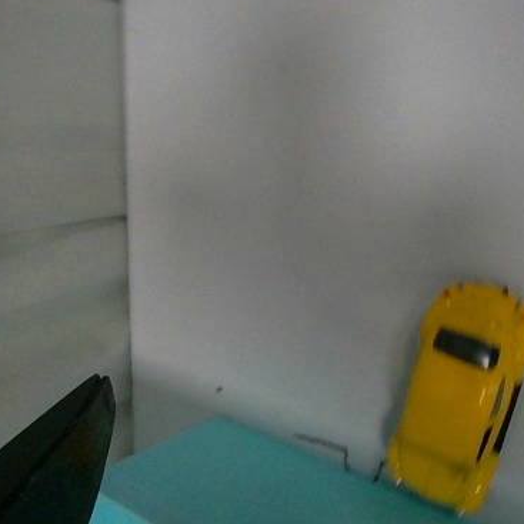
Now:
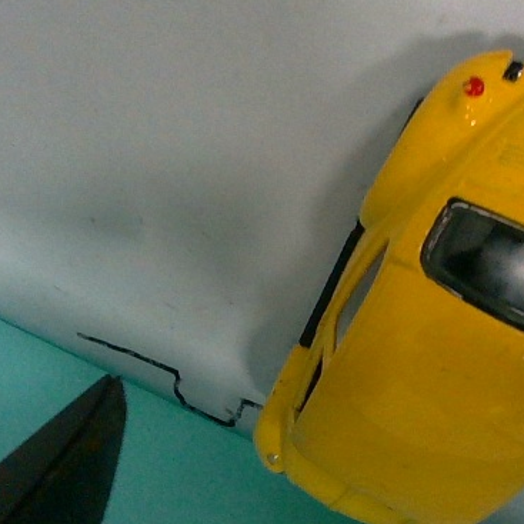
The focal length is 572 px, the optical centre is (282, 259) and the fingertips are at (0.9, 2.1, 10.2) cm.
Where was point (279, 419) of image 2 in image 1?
[396, 446]
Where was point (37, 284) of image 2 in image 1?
[275, 407]
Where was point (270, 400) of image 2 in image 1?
[392, 440]
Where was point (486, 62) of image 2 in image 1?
[451, 285]
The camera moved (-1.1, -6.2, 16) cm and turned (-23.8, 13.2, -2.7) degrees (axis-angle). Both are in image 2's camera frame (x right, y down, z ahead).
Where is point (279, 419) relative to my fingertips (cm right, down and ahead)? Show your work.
In image 1: (396, 446)
Lens distortion: small
Corrected for the turn = (396, 446) rotated by (23.8, -13.2, 2.7) degrees = (256, 202)
Disparity in y = 202 − 419 = -217 px
Pixels from centre = 202 − 259 = -57 px
Depth = (focal length × move down − pixels from centre × move ahead) / disparity = (572 × (-6.2) − (-57) × 16) / (-217) = (-3546.4 − (-912)) / (-217) = -2634.4 / (-217) = 12.1 cm
Right of the camera = (x − centre x) × depth / focal length = (279 − 282) × 12.1 / 572 = -0.1 cm
Down from the camera = (y − centre y) × depth / focal length = (419 − 259) × 12.1 / 572 = 3.4 cm
From the fingertips = (right, down, depth) − fingertips = (-0.1, 3.4, 12.1) − (0.9, 2.1, 10.2) = (-1.0, 1.3, 1.9) cm
Between the fingers? no
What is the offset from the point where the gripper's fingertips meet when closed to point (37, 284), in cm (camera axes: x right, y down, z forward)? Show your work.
In image 1: (275, 407)
Lens distortion: small
Corrected for the turn = (275, 407) rotated by (23.8, -13.2, 2.7) degrees = (139, 161)
Disparity in y = 161 − 284 = -123 px
Pixels from centre = 161 − 259 = -98 px
Depth = (focal length × move down − pixels from centre × move ahead) / disparity = (572 × (-6.2) − (-98) × 16) / (-123) = (-3546.4 − (-1568)) / (-123) = -1978.4 / (-123) = 16.1 cm
Right of the camera = (x − centre x) × depth / focal length = (37 − 282) × 16.1 / 572 = -6.9 cm
Down from the camera = (y − centre y) × depth / focal length = (284 − 259) × 16.1 / 572 = 0.7 cm
From the fingertips = (right, down, depth) − fingertips = (-6.9, 0.7, 16.1) − (0.9, 2.1, 10.2) = (-7.8, -1.4, 5.9) cm
Between the fingers? no
